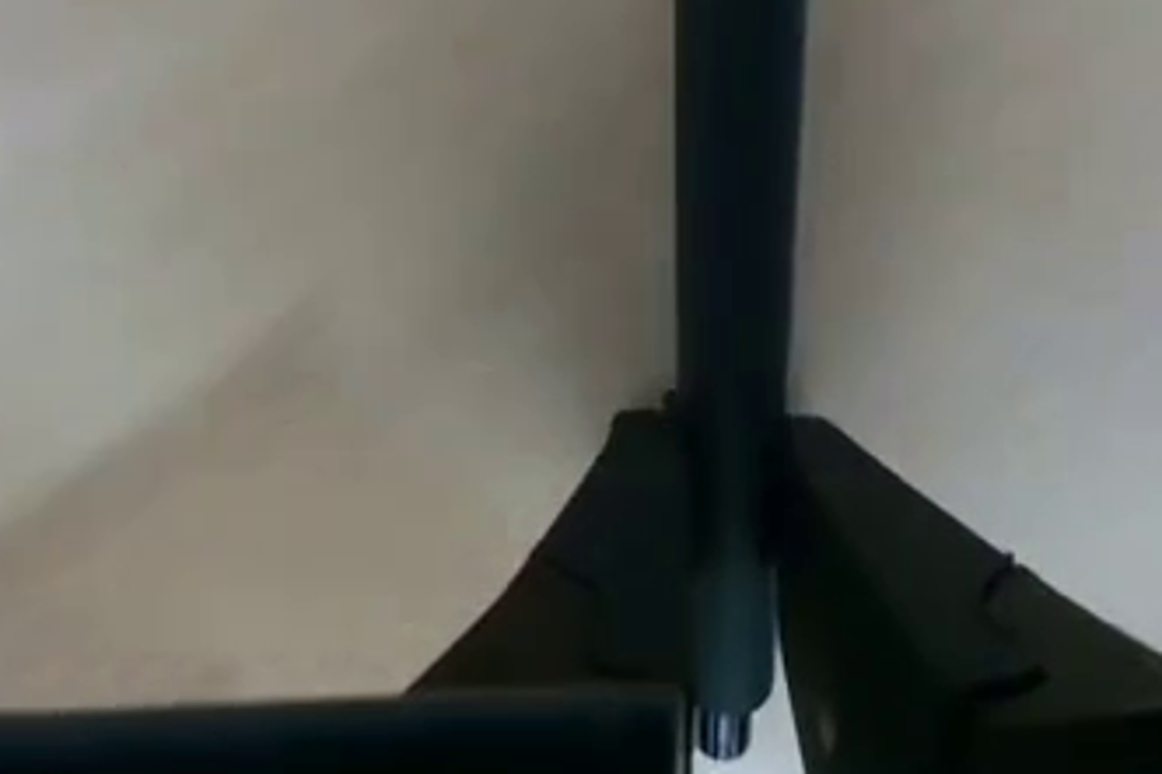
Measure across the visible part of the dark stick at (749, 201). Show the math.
True size ≈ 1.0 cm
Edge pixels: (677, 201), (792, 201)
Size in the image = 792 - 677 = 115 px
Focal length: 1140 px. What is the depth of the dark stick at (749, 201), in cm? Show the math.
Depth = focal length * true size / size in the image = 1140 * 1.0 / 115 = 9.9 cm
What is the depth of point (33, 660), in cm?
12.6
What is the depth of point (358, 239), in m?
0.105
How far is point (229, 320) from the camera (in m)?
0.108
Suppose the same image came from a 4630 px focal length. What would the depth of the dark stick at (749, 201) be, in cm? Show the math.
Depth = focal length * true size / size in the image = 4630 * 1.0 / 115 = 40.3 cm
